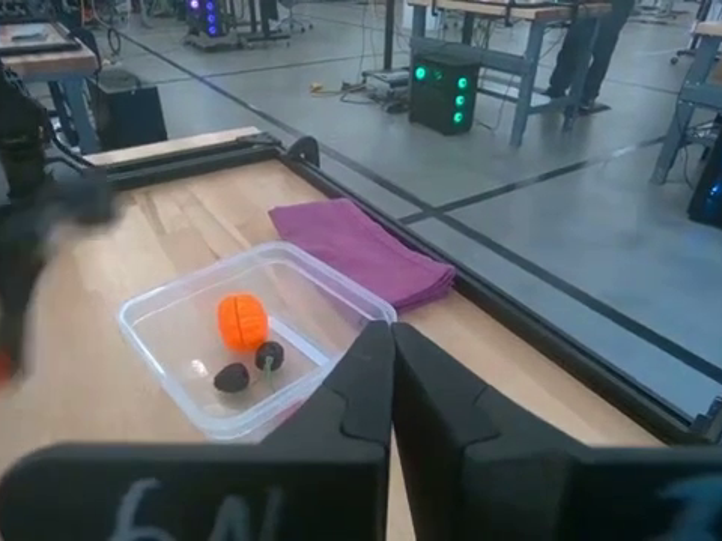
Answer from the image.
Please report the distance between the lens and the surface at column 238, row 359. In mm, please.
420

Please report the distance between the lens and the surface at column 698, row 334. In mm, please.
1808

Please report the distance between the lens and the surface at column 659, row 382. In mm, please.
1598

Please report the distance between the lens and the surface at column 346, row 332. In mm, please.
452

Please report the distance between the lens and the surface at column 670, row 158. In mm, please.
2865

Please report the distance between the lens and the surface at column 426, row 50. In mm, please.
3499

